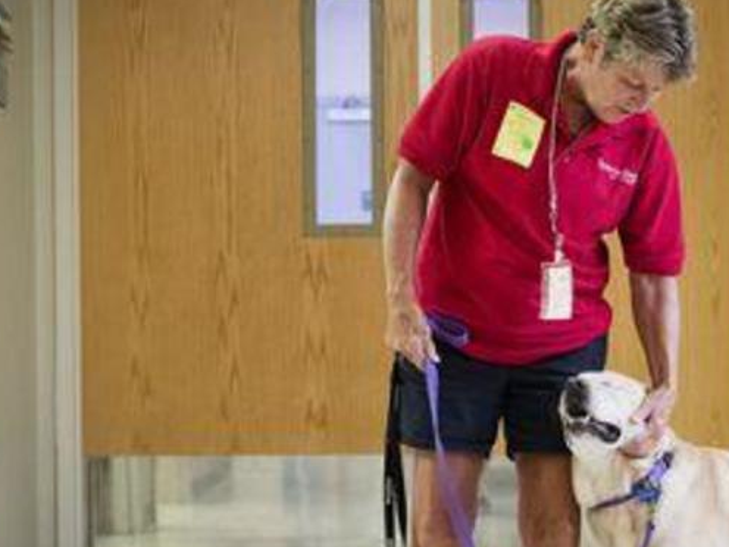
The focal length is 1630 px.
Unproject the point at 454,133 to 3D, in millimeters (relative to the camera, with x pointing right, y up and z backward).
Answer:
(152, 236, -2736)

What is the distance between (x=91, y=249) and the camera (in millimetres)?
5057

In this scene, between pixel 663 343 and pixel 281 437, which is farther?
pixel 281 437

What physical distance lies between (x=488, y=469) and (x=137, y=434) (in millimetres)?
1091

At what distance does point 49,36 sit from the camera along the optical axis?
4998 millimetres

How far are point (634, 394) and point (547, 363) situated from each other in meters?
0.17

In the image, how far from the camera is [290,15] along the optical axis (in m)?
5.03

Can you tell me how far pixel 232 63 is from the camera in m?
5.04

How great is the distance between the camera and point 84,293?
506 centimetres

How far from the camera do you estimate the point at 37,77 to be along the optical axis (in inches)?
196

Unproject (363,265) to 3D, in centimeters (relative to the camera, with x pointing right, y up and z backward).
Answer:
(0, 2, -501)

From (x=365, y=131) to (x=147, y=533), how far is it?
1.40 meters

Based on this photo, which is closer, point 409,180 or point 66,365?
point 409,180

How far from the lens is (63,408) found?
5.02 m

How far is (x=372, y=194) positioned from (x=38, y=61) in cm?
107

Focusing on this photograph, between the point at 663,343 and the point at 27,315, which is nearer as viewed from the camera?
the point at 663,343

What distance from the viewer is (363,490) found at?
198 inches

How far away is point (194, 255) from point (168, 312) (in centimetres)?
19

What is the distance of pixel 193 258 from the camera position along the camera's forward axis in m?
5.04

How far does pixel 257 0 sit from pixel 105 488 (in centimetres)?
156

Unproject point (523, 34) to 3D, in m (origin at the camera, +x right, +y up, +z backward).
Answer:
(0.49, 0.74, -5.01)
